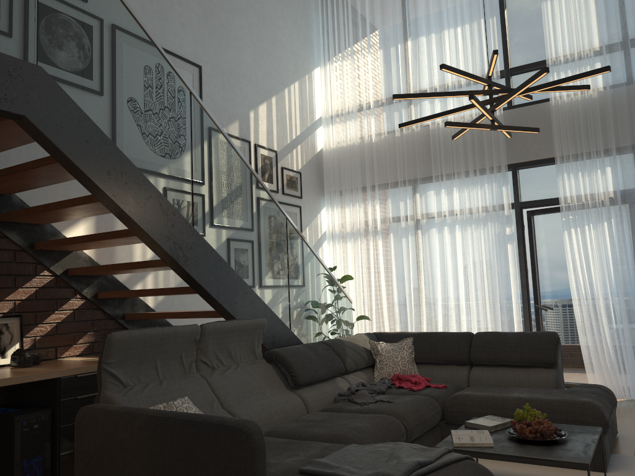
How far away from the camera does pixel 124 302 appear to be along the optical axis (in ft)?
14.4

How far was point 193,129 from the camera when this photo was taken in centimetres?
358

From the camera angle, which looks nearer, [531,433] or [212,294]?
[531,433]

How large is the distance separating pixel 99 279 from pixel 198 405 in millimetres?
1708

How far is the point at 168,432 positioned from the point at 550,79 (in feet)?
17.3

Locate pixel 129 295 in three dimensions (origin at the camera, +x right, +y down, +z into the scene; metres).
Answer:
(-1.37, 0.42, 3.99)

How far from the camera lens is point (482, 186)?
20.2ft

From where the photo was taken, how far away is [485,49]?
6.19m

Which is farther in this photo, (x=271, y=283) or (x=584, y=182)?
(x=584, y=182)

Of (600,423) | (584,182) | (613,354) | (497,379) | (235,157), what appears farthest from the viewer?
(584,182)

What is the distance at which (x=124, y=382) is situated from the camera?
2.75 m

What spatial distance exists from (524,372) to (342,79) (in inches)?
174

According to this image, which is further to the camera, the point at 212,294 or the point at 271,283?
the point at 271,283

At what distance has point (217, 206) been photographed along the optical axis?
3711 millimetres

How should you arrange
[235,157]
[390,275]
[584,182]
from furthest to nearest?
[390,275], [584,182], [235,157]

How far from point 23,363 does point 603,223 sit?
5.13m

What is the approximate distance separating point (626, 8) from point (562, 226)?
2253 mm

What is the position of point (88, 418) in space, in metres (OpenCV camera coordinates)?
(-1.04, 0.83, 2.51)

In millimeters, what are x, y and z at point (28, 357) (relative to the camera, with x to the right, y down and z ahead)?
(-1804, 746, 3437)

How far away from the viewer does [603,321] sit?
17.4 feet

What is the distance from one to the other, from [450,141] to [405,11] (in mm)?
1831

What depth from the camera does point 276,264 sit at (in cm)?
423

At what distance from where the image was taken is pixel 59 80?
277 centimetres
